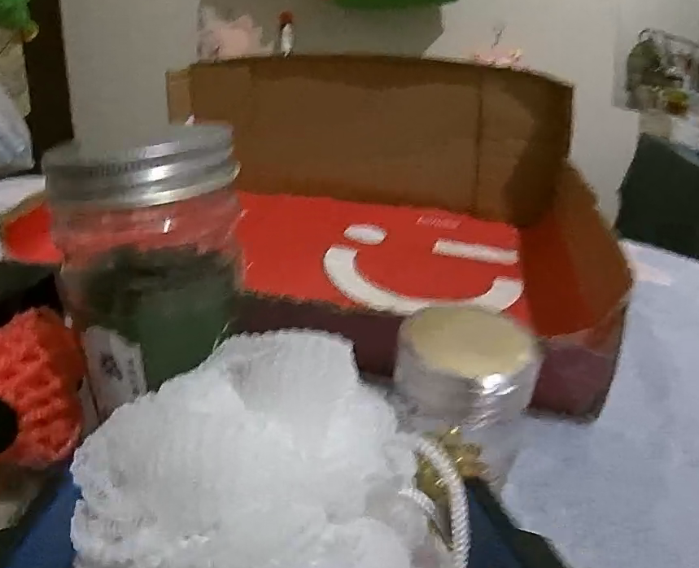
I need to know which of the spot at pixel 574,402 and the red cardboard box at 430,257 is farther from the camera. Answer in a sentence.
The red cardboard box at 430,257 is further.

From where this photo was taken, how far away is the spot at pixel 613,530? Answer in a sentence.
It's about 6 in away.

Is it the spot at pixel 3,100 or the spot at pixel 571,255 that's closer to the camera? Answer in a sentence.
It looks like the spot at pixel 571,255 is nearer.

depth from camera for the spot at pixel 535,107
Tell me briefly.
Close to 15 in.

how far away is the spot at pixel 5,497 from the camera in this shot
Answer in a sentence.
I'd say 6 in.

